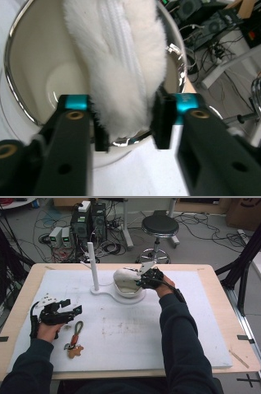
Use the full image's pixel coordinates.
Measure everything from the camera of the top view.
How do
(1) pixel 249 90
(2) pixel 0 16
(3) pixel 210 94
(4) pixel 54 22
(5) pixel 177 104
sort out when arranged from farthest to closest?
(1) pixel 249 90
(3) pixel 210 94
(2) pixel 0 16
(4) pixel 54 22
(5) pixel 177 104

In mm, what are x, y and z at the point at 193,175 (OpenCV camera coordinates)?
(23, 28, 68)

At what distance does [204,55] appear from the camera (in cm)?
163.7

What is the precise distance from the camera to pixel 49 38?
0.142m

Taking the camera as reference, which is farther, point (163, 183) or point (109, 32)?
point (163, 183)

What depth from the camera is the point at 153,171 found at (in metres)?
0.212

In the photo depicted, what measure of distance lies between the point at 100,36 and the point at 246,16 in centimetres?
254.6

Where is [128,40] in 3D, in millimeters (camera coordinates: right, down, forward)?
(-1, -29, 90)

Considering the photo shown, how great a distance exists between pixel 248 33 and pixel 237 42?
0.263 metres

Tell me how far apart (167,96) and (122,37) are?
0.037 m

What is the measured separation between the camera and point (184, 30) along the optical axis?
142.8 cm

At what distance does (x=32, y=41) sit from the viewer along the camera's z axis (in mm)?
130

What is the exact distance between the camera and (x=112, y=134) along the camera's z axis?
9.1 cm

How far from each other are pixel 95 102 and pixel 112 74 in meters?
0.017

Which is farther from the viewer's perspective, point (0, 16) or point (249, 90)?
point (249, 90)

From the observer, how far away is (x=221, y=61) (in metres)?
1.690

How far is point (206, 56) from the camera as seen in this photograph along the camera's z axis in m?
1.660
